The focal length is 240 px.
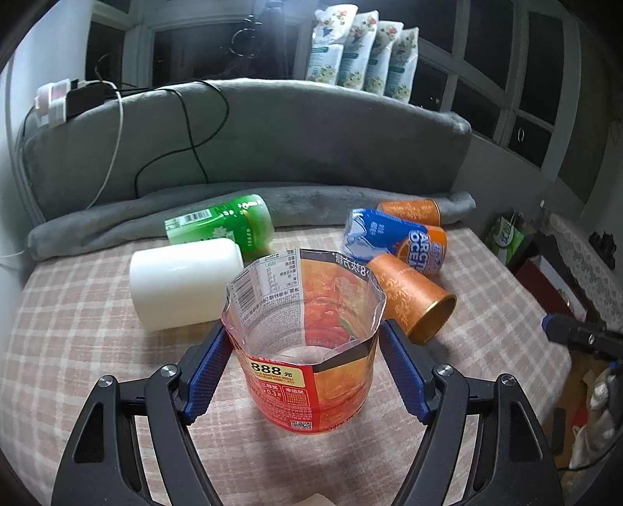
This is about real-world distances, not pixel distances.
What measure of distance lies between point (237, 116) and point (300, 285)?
246 millimetres

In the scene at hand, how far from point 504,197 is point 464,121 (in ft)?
1.071

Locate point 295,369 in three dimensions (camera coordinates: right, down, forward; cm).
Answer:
(-0.4, 4.1, 8.3)

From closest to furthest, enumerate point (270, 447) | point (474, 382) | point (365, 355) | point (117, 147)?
point (474, 382) → point (365, 355) → point (270, 447) → point (117, 147)

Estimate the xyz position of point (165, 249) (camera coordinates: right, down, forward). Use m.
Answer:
(-0.117, -0.008, 0.174)

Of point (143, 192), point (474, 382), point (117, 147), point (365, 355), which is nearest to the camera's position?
point (474, 382)

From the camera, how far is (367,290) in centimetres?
11.9

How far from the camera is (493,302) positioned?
263 mm

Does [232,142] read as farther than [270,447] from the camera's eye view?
Yes

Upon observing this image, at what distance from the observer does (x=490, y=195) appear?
1.606ft

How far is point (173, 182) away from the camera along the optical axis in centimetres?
28.7

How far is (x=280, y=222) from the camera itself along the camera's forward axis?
1.047ft

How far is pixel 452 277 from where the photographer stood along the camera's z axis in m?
0.296

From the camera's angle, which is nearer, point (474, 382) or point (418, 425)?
point (474, 382)

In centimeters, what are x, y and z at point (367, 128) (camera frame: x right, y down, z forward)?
(9.0, -19.5, 31.3)

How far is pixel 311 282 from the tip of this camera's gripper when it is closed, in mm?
22

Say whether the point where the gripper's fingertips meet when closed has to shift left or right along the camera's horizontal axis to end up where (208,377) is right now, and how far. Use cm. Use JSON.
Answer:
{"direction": "left", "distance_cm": 3.8}

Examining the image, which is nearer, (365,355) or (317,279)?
(365,355)

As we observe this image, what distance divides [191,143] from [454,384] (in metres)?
0.338

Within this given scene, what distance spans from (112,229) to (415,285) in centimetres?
37.1

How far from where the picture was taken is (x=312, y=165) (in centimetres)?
33.5

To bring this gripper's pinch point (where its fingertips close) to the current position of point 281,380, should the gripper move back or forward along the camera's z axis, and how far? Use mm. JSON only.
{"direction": "back", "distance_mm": 43}

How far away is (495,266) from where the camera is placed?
0.327m

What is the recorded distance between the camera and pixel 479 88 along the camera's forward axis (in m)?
0.932

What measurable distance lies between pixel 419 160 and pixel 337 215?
19.9 centimetres

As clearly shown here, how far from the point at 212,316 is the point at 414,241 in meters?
0.223

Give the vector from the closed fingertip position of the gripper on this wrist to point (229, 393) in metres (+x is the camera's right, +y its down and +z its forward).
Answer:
(-0.061, 0.071, 0.031)
